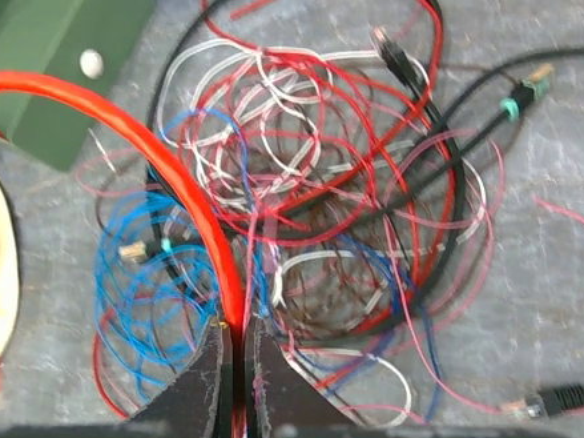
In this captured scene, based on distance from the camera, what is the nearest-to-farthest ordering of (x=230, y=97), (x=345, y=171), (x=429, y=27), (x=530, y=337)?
(x=530, y=337)
(x=345, y=171)
(x=429, y=27)
(x=230, y=97)

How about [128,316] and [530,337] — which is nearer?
[530,337]

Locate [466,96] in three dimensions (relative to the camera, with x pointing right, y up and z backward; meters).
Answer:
(0.110, 0.077, -0.346)

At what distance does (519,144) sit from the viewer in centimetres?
34.2

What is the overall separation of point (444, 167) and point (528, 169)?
54mm

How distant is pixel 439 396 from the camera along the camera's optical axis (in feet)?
0.996

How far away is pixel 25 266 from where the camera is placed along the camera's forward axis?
1.413ft

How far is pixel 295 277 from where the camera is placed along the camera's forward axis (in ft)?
1.138

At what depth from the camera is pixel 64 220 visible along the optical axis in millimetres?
434

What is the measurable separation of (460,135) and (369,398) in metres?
0.179

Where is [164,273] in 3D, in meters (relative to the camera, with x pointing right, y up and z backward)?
(-0.095, -0.040, -0.378)

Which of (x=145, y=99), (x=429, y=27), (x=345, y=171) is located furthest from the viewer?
(x=145, y=99)

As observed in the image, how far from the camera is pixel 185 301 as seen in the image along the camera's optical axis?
14.37 inches

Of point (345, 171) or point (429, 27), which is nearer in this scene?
point (345, 171)

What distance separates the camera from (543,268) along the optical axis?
12.31 inches

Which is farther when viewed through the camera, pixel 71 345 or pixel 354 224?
pixel 71 345

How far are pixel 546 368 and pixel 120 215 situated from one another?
31.9cm

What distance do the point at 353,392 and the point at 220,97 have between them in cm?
24.8

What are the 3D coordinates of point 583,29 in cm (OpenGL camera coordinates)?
(18.5, 12.0, -35.5)

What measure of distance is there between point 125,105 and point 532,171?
32.6 cm

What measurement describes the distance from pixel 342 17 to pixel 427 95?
0.110 metres

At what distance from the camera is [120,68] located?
1.536 feet

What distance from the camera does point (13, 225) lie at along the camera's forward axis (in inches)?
17.69
